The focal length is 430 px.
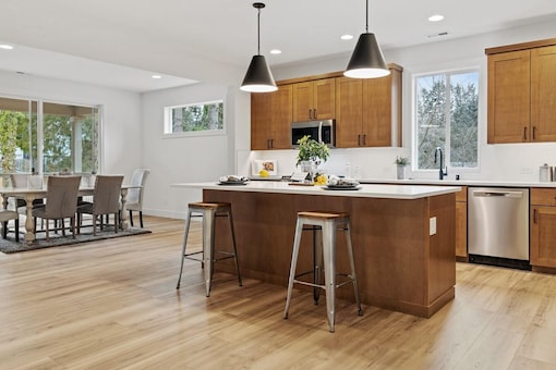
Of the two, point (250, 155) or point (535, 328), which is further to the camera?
point (250, 155)

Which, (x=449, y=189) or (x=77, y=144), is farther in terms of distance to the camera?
(x=77, y=144)

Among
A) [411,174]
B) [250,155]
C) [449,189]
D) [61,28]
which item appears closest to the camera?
[449,189]

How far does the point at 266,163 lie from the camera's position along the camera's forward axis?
6.97 metres

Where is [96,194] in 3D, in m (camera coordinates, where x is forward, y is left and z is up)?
(6.47, 2.74, -0.14)

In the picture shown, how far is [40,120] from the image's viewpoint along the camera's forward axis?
7867mm

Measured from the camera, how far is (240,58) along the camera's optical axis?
620cm

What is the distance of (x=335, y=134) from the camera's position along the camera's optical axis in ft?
19.6

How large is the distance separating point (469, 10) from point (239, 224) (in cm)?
317

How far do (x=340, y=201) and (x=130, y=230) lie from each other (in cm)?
472

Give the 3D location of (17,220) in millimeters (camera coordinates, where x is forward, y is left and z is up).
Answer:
(5993, 3624, -490)

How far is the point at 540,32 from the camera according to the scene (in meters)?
4.64

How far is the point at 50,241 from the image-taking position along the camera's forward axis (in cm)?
608

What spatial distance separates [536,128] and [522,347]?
2.83 meters

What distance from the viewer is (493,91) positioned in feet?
15.5

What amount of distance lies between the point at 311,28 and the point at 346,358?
3.75 metres

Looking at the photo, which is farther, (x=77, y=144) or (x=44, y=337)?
(x=77, y=144)

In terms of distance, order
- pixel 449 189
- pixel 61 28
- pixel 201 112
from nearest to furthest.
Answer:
pixel 449 189 → pixel 61 28 → pixel 201 112

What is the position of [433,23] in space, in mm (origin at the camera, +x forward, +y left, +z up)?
(4673, -1728, 1802)

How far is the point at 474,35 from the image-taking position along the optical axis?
5.09m

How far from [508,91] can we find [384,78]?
58.1 inches

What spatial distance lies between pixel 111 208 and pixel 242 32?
138 inches

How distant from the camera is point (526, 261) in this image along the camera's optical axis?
14.2 feet
